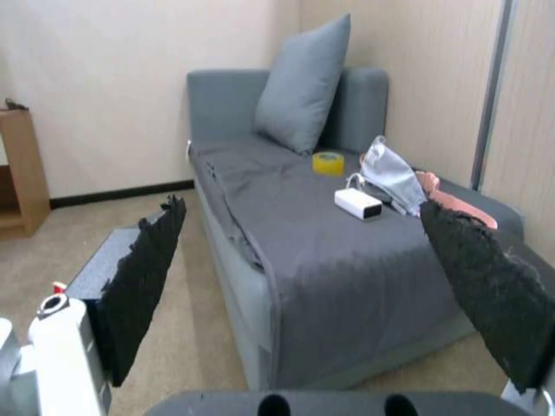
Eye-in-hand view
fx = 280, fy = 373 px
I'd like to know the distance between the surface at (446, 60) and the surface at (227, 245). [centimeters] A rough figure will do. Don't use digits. eighty-nine centimetres
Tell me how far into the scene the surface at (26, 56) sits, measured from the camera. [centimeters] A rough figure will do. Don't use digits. one hundred forty-six centimetres
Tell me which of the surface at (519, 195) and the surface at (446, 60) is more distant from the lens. the surface at (446, 60)
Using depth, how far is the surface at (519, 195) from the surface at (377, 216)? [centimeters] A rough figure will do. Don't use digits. forty-three centimetres
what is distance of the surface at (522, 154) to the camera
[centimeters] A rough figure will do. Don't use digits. seventy-seven centimetres
